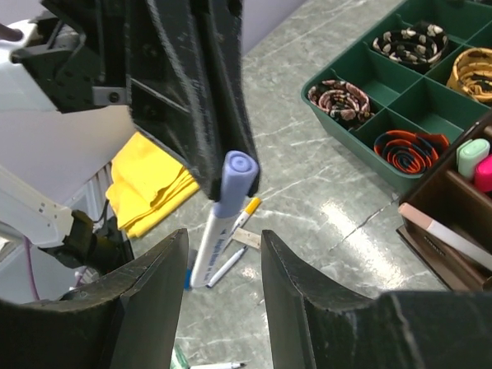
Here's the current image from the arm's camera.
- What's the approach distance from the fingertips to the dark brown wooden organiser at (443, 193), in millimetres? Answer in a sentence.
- The dark brown wooden organiser at (443, 193) lies ahead of the gripper tips, along the gripper axis, by 129 mm.
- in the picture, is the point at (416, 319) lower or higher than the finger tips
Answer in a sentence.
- In the picture, the point at (416, 319) appears lower than the finger tips.
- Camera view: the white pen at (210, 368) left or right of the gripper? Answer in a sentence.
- To reach the white pen at (210, 368), the hand has to go left.
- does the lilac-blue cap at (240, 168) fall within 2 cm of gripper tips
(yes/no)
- No
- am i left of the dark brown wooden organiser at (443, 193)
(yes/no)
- Yes
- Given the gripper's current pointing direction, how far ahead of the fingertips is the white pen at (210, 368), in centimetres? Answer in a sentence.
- Looking down the gripper's axis, the fingertips are behind the white pen at (210, 368) by 1.9 cm.
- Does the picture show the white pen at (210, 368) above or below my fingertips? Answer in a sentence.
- The white pen at (210, 368) appears below the fingertips in the picture.
